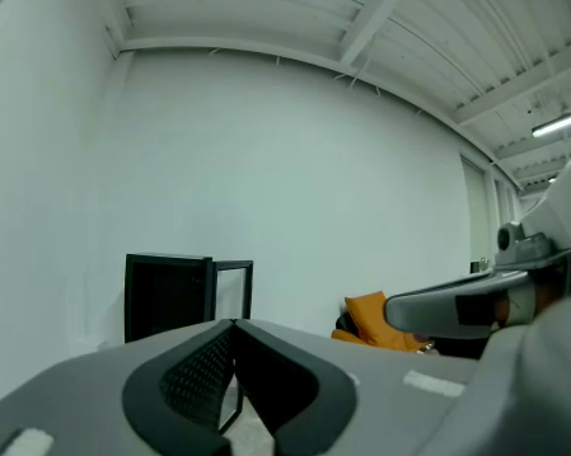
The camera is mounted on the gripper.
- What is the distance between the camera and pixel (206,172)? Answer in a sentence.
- Its depth is about 3.9 ft.
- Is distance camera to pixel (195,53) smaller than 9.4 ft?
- yes
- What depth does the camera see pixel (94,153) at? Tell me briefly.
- Looks like 2.9 ft.
